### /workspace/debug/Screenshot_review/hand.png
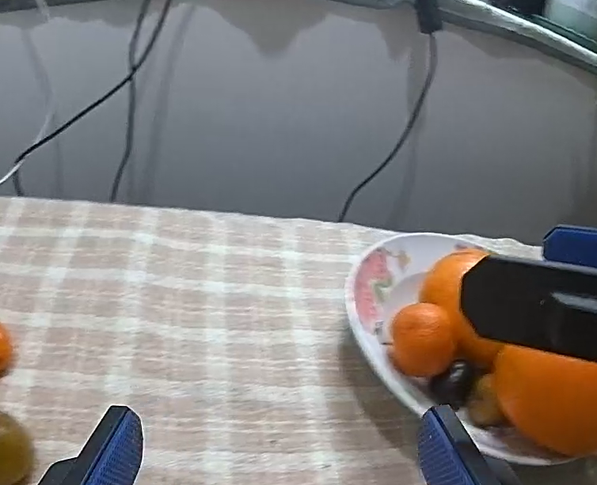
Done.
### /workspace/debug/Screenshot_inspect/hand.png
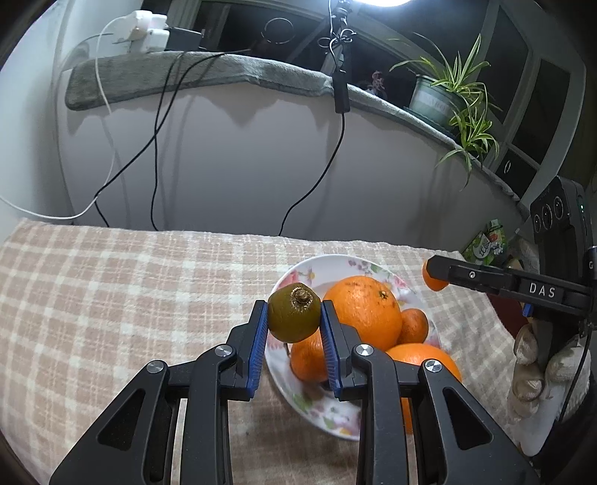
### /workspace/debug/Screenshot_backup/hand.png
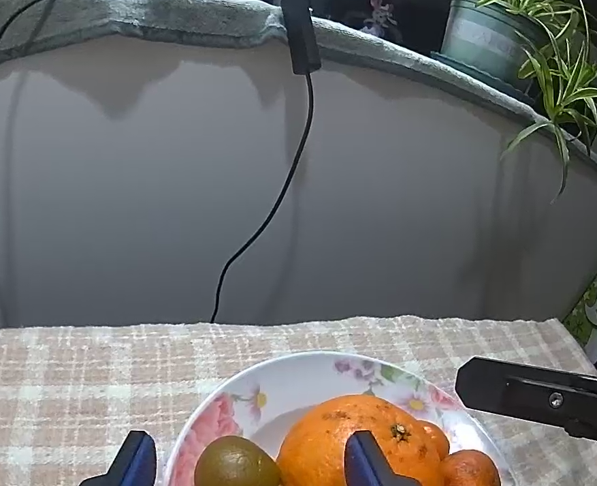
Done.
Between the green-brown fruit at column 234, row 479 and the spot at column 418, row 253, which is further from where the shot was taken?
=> The spot at column 418, row 253
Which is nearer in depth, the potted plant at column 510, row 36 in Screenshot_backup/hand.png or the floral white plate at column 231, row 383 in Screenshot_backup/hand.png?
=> The floral white plate
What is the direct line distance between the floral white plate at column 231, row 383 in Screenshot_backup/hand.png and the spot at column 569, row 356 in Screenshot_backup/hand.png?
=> 36.4 cm
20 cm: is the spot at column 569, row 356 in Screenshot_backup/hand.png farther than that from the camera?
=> Yes
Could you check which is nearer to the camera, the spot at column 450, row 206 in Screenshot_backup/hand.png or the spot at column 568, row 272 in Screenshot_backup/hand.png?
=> The spot at column 450, row 206 in Screenshot_backup/hand.png
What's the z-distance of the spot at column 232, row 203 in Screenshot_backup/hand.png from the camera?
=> 38.9 cm
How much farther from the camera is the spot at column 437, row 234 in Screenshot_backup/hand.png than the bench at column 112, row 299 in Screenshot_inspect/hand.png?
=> 34.2 cm
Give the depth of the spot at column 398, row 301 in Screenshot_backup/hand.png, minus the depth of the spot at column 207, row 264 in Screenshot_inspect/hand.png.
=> 32.3 cm
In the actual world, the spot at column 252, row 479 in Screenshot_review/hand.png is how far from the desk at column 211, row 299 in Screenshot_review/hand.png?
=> 11.4 cm
